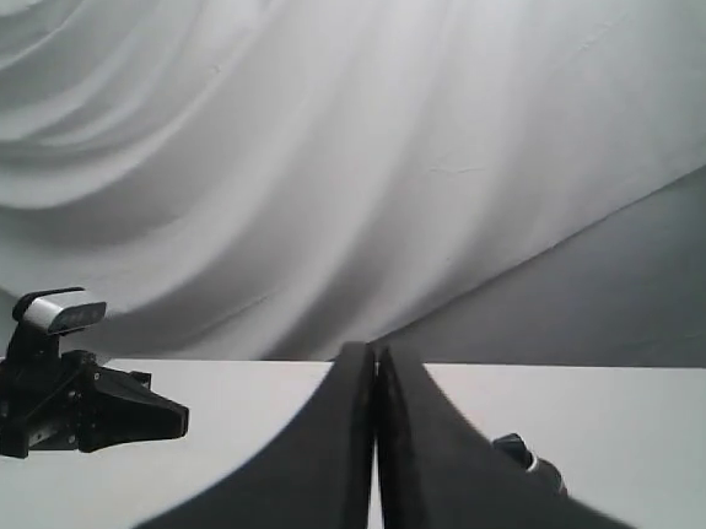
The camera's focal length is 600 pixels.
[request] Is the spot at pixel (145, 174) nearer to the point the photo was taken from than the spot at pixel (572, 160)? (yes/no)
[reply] no
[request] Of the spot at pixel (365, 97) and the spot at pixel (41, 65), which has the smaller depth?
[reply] The spot at pixel (365, 97).
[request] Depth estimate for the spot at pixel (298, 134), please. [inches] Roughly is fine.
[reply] It's roughly 45 inches from the lens.
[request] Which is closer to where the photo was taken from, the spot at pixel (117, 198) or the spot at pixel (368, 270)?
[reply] It's the spot at pixel (368, 270).
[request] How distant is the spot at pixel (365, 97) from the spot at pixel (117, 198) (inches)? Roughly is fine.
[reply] 26 inches or so.
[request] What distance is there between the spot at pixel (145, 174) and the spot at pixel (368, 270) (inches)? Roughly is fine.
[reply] The distance is about 22 inches.
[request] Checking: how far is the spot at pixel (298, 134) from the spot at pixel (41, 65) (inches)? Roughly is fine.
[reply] About 26 inches.
